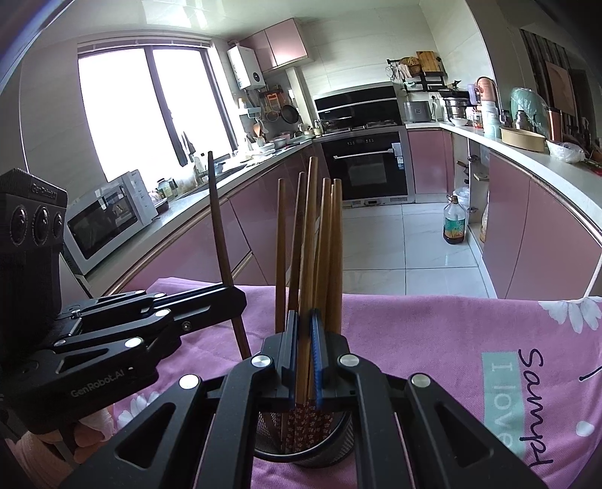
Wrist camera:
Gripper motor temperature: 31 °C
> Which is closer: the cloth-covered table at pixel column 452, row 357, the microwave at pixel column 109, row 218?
The cloth-covered table.
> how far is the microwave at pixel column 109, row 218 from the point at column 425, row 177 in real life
2.339 metres.
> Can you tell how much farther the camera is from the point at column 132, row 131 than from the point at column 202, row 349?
0.739 metres.
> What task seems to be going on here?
Handling chopsticks in a holder
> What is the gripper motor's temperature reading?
31 °C
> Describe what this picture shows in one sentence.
A black gripper is over a dark holder of chopsticks on a purple cloth, with pink cabinets, an oven and a bright window behind.
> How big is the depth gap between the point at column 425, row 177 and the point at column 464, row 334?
1.662 metres.
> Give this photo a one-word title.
Kitchen
